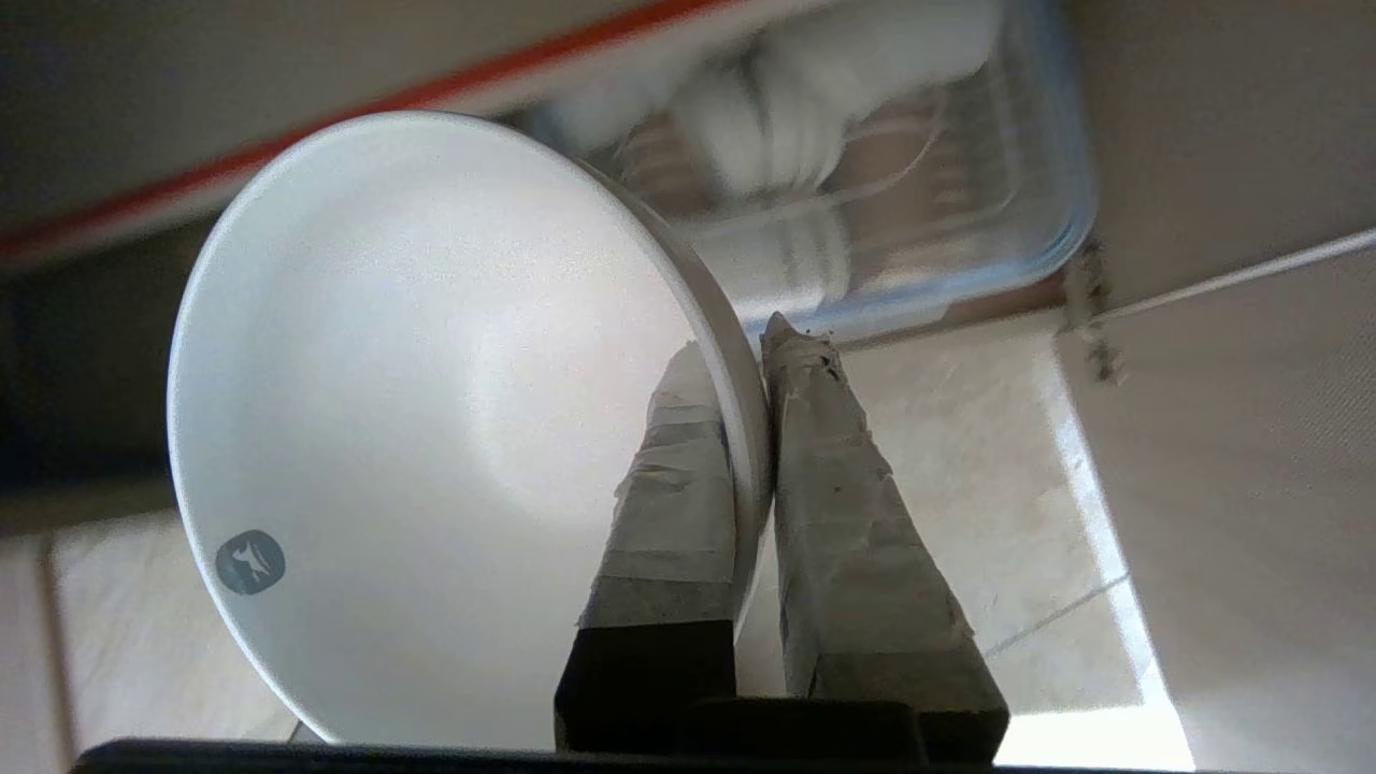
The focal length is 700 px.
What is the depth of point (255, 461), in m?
0.14
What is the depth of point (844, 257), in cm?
40.3
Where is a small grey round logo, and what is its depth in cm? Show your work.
Location: (251, 562)
Edge pixels: (235, 536), (264, 588)
Apparent size = √((264 - 235)² + (588 - 536)²) = 60 px
Real size ≈ 1.2 cm
Distance from the camera = focal length · real size / apparent size = 700 · 1.2 / 60 = 14.0 cm
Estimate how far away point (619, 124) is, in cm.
45.7
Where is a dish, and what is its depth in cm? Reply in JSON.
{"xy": [432, 326], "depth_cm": 15.6}
